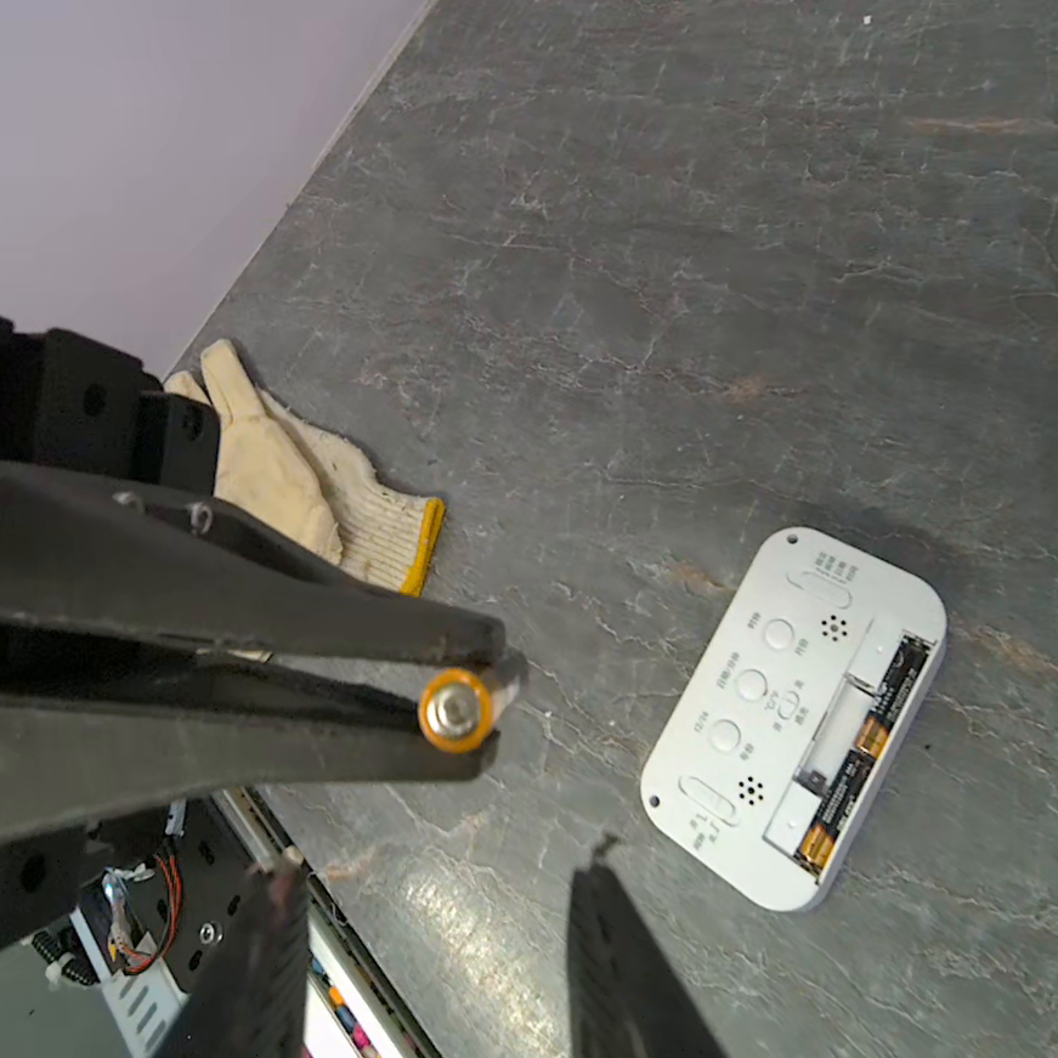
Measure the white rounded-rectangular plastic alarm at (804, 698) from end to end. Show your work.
Real size ≈ 13.6 cm
Edge pixels: (715, 873), (877, 558)
Size in the image = sqrt((877 - 715)^2 + (873 - 558)^2) = 354 px
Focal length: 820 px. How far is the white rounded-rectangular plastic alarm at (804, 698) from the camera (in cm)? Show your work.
Depth = focal length * real size / size in the image = 820 * 13.6 / 354 = 31.5 cm
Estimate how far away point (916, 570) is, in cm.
37.1
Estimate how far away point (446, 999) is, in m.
0.39
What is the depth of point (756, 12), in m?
0.53
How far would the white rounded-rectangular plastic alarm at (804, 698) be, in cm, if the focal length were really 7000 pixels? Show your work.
Depth = focal length * real size / size in the image = 7000 * 13.6 / 354 = 268.9 cm
